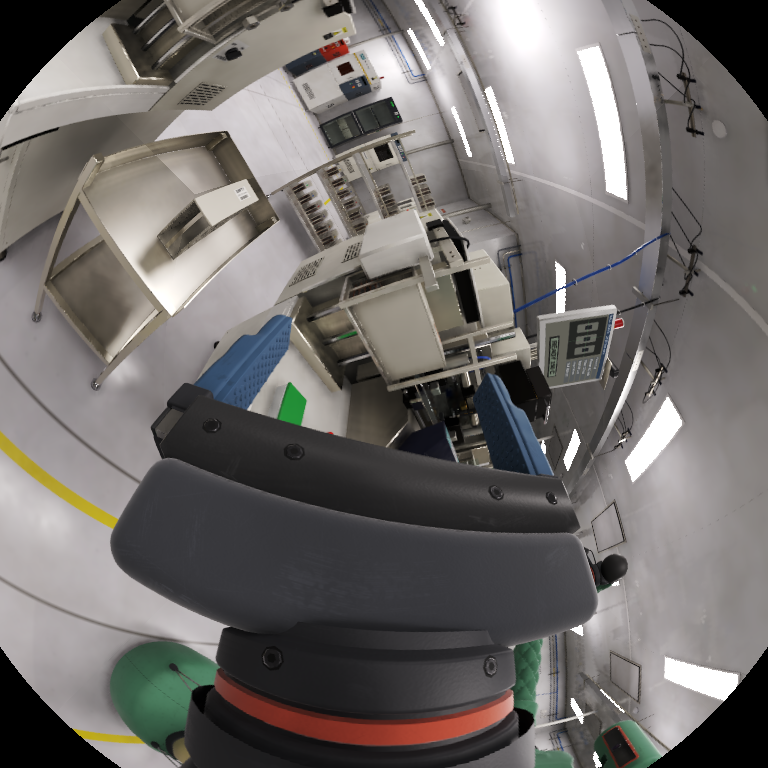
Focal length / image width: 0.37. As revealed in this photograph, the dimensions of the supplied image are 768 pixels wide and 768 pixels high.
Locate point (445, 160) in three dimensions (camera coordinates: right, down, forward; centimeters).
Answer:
(146.7, -533.0, 509.3)

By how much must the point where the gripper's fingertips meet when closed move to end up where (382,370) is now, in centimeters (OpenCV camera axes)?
(-0.6, -1.9, 50.8)

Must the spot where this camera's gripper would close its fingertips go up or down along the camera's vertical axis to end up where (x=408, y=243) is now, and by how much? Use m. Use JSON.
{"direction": "up", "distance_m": 0.248}

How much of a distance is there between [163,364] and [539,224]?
12.939ft

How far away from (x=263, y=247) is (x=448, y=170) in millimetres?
5851

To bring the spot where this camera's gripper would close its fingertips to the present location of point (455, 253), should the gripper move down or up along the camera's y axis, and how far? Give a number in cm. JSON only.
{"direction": "up", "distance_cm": 22.0}

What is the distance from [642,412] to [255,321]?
2911mm

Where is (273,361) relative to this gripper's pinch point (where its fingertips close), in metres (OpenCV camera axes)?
(-0.055, 0.003, -0.027)

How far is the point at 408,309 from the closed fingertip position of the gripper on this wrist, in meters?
0.421

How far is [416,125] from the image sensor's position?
4463 mm

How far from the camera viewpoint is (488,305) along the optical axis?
0.851 metres

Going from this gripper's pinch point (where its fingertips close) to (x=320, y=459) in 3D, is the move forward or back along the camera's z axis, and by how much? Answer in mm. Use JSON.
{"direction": "back", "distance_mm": 93}

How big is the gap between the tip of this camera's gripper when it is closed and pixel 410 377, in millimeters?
574

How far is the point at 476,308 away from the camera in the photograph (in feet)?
2.258

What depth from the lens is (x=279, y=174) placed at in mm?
2333

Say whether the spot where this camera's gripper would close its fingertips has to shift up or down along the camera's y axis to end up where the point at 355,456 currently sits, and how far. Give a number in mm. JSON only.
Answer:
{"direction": "down", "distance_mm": 30}

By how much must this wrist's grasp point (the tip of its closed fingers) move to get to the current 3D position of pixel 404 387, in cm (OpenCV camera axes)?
(4.7, 2.2, 53.0)

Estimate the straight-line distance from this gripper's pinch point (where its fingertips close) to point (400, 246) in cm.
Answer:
40.9

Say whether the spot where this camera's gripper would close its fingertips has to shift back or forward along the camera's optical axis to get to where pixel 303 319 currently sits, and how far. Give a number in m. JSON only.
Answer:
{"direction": "forward", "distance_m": 0.477}

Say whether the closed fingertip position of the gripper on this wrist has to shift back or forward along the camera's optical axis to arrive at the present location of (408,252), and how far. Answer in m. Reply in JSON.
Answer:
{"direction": "forward", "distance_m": 0.337}
